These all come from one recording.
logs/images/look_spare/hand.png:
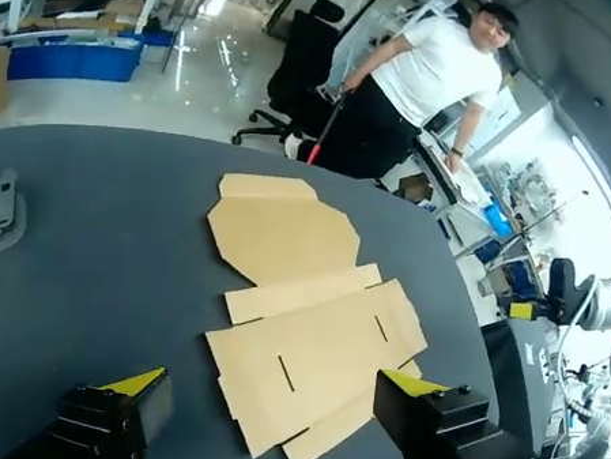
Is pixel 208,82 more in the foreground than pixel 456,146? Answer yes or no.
No.
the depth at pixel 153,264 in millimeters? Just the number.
276
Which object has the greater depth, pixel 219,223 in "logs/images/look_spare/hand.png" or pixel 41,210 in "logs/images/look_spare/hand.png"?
pixel 219,223 in "logs/images/look_spare/hand.png"
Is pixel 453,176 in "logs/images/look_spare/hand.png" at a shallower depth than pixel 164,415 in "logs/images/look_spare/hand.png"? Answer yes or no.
No.
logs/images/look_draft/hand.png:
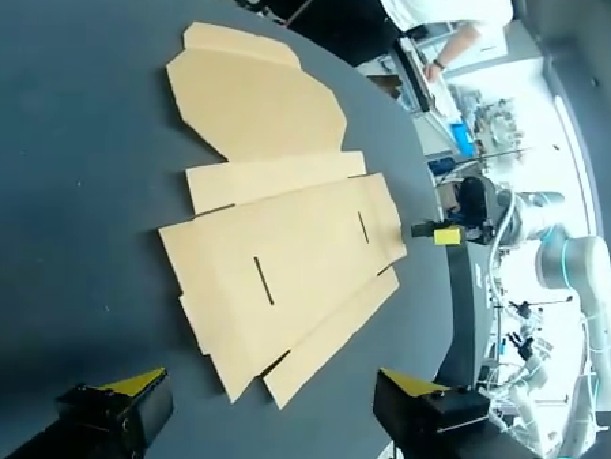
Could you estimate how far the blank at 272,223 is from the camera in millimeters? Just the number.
266
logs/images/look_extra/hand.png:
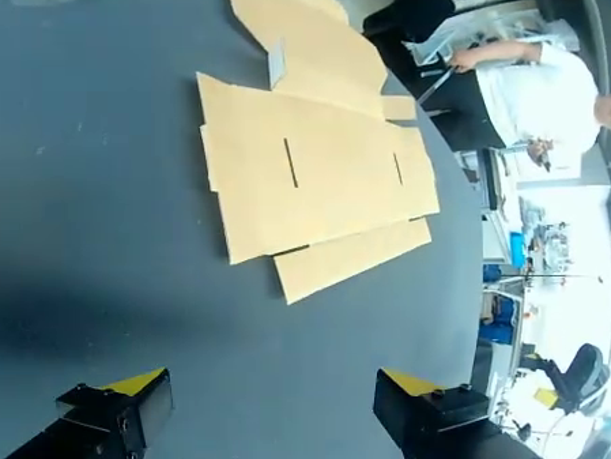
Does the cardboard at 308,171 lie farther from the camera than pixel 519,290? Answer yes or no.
No.
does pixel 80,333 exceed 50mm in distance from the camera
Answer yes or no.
Yes.
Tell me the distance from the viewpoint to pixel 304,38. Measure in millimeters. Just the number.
280
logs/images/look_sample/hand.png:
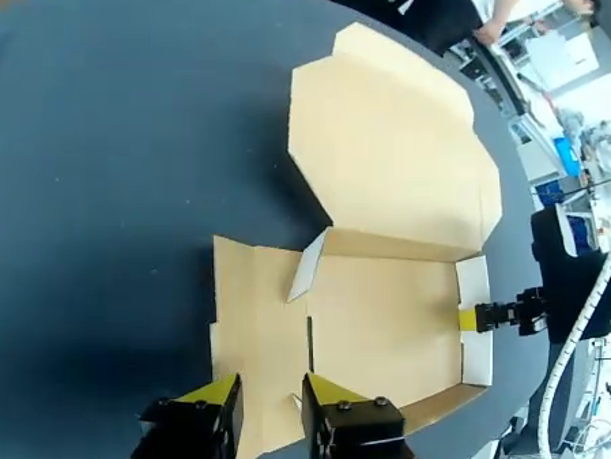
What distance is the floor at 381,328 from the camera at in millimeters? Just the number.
224
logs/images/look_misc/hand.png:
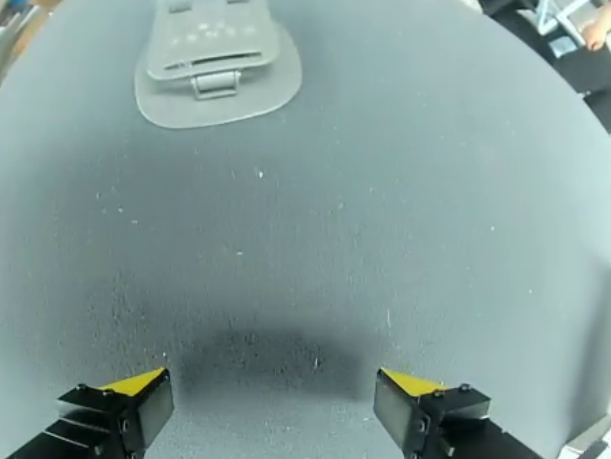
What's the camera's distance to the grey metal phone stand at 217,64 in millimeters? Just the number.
104
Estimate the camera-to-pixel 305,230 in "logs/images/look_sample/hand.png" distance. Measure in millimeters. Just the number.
216
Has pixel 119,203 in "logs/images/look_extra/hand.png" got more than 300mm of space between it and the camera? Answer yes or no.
No.
